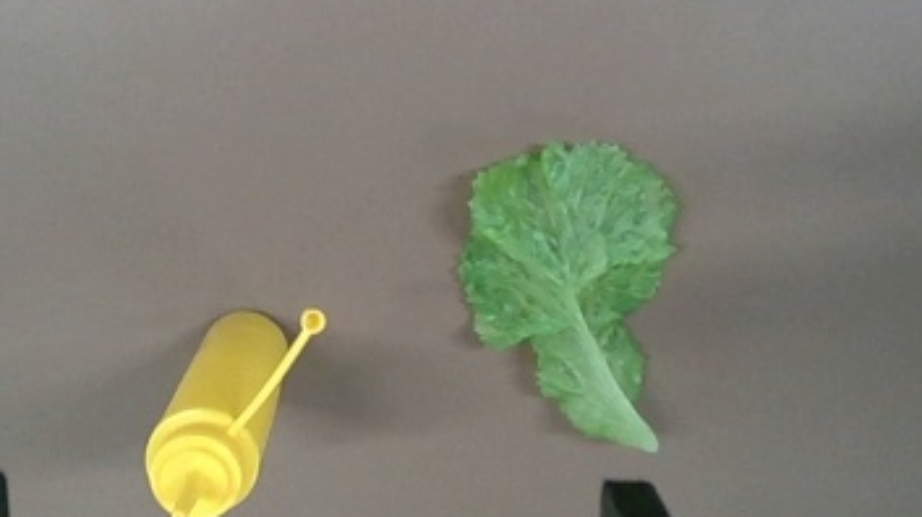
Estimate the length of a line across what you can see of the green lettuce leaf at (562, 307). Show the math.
True size ≈ 13.8 cm
Edge pixels: (554, 400), (578, 145)
Apparent size = √((578 - 554)² + (400 - 145)²) = 256 px
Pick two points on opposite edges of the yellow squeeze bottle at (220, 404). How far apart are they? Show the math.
True size ≈ 4.4 cm
Edge pixels: (181, 387), (269, 426)
Apparent size = √((269 - 181)² + (426 - 387)²) = 96 px
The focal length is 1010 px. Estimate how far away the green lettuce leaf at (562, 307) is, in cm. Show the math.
Distance = focal length · true size / apparent size = 1010 · 13.8 / 256 = 54.4 cm
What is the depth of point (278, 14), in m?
0.530
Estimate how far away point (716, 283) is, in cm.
55.3
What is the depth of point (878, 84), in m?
0.537
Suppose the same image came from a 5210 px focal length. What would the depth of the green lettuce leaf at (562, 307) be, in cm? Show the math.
Distance = focal length · true size / apparent size = 5210 · 13.8 / 256 = 280.9 cm
